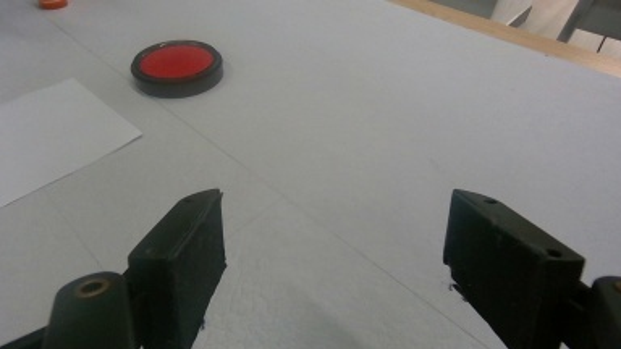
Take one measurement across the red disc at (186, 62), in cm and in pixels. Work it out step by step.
Actual span ~ 5.5 cm
Endpoints: (141, 62), (212, 62)
Span in pixels = 212 - 141 = 71 px
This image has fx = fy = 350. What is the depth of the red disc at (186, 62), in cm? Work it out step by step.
Distance = focal length * actual span / span in pixels = 350 * 5.5 / 71 = 27.1 cm
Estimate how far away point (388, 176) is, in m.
0.209
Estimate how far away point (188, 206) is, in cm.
8.6
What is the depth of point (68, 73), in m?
0.279
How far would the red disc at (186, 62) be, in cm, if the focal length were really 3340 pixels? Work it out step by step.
Distance = focal length * actual span / span in pixels = 3340 * 5.5 / 71 = 258.7 cm
